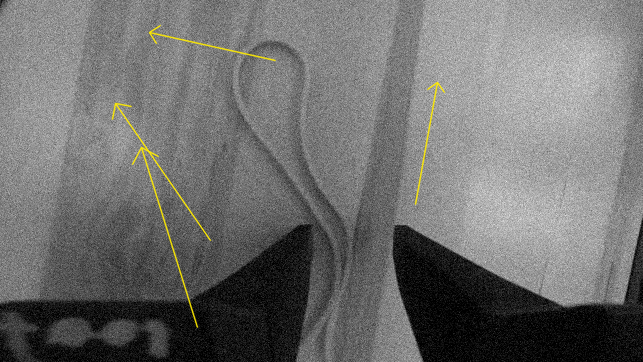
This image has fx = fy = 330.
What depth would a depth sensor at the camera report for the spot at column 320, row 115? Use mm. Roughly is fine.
108
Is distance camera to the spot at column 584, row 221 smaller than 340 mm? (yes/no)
Yes
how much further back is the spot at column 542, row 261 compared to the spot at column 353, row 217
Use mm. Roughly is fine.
24
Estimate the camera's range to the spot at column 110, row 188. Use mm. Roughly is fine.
94
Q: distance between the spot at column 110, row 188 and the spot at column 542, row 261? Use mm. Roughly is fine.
165
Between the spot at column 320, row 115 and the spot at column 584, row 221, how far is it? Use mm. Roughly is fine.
127
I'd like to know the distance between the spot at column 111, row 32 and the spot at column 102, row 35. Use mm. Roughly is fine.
2
